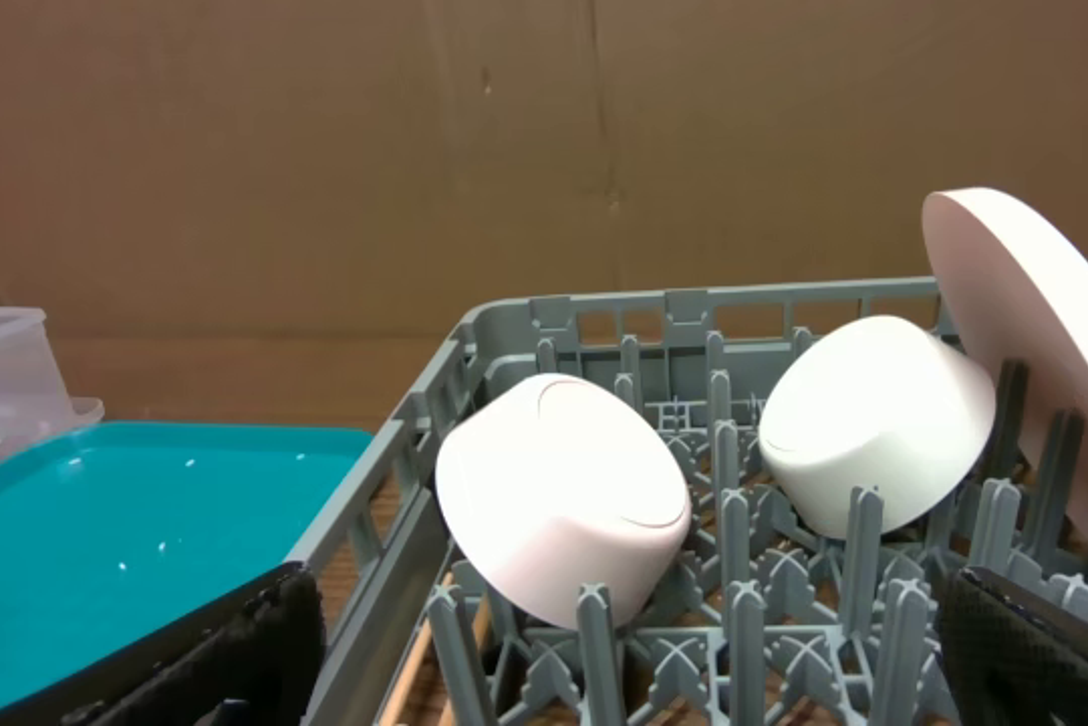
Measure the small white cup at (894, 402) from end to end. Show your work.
Physical size: about 10.3 cm
Edges: (794, 504), (950, 347)
Apparent size = sqrt((950 - 794)^2 + (504 - 347)^2) = 221 px
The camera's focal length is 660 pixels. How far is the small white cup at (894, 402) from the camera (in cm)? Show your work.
Distance from the camera = focal length * physical size / apparent size = 660 * 10.3 / 221 = 30.8 cm
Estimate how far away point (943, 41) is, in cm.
48.4
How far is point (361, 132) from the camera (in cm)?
59.7
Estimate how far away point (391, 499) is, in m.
0.329
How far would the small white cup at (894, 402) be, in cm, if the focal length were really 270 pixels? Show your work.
Distance from the camera = focal length * physical size / apparent size = 270 * 10.3 / 221 = 12.6 cm
